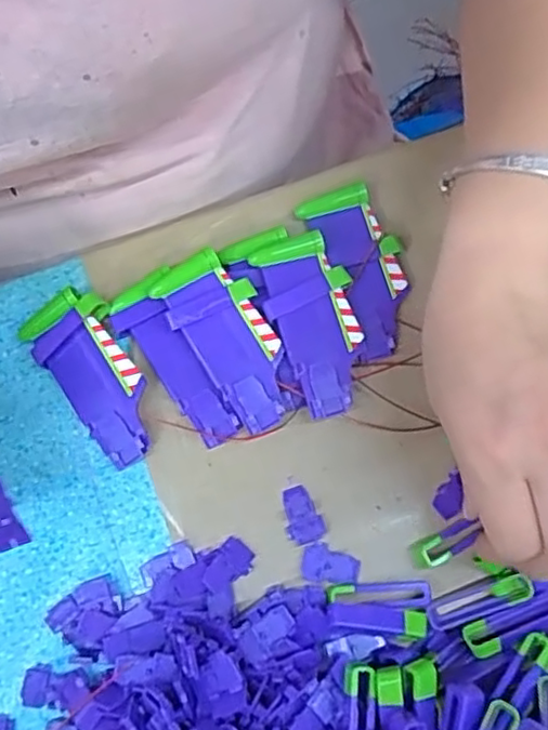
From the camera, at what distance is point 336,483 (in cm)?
33.5

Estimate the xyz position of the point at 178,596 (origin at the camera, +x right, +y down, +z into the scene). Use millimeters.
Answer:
(-44, 105, 311)

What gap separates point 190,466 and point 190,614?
6.8 centimetres

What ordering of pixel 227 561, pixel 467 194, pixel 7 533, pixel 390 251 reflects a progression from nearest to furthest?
1. pixel 7 533
2. pixel 467 194
3. pixel 227 561
4. pixel 390 251

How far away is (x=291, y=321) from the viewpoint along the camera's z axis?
0.336 metres

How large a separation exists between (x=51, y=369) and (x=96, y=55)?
0.159 metres

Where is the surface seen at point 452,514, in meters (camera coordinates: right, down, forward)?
(0.083, 0.070, 0.323)

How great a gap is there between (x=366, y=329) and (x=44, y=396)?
16.6 centimetres

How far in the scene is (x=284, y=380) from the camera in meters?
0.339

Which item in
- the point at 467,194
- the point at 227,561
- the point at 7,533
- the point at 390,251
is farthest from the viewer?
the point at 390,251

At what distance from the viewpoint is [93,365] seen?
13.20 inches

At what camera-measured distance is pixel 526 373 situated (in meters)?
0.263

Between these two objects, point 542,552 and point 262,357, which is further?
point 262,357

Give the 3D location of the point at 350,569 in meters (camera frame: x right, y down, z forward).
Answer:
(0.036, 0.096, 0.324)

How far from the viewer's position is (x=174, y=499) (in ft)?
1.089

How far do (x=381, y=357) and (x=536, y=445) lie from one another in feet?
0.333

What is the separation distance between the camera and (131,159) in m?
0.324

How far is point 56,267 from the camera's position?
1.176ft

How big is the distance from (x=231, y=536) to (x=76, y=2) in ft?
0.758

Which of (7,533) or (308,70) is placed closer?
(7,533)

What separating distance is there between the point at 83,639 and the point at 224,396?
130 mm

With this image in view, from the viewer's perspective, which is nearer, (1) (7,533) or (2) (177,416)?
(1) (7,533)

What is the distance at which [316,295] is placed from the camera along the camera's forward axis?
0.340m
